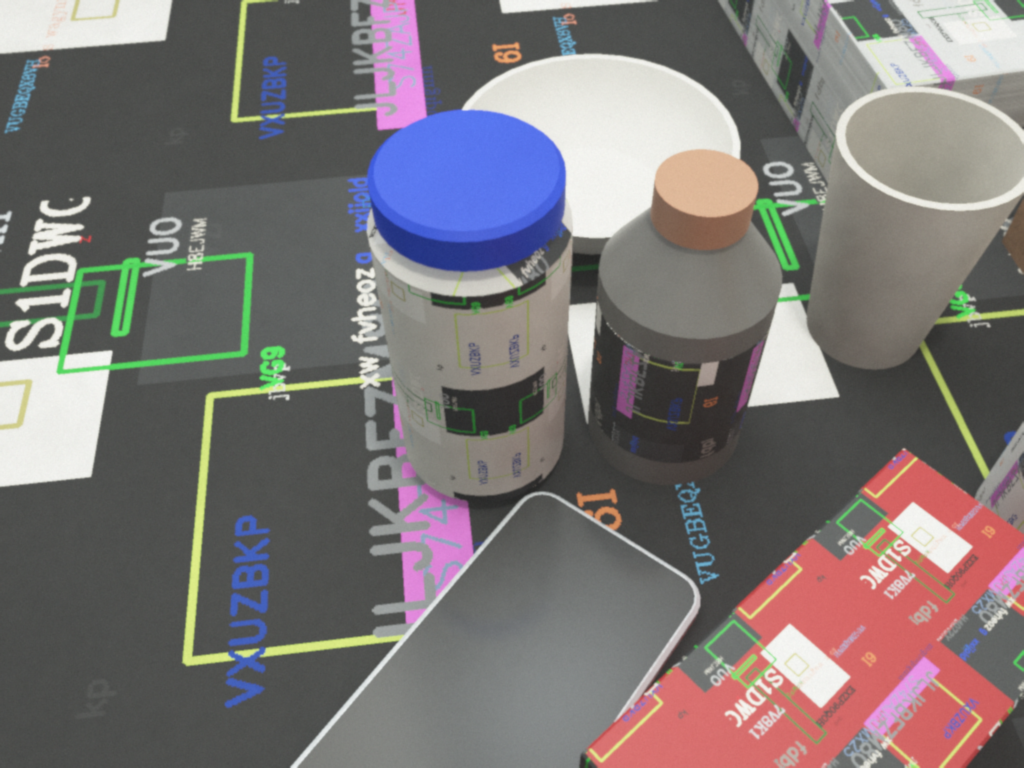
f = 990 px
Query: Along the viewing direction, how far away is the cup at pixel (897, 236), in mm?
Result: 334 millimetres
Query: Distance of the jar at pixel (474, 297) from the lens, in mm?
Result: 271 millimetres
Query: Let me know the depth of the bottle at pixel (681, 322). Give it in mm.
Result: 299 millimetres
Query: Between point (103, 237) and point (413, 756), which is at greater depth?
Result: point (103, 237)
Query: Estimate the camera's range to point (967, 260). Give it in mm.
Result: 344 millimetres
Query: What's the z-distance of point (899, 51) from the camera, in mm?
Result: 414 millimetres
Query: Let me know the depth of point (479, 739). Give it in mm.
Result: 301 millimetres
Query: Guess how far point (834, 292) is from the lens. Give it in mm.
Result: 376 millimetres
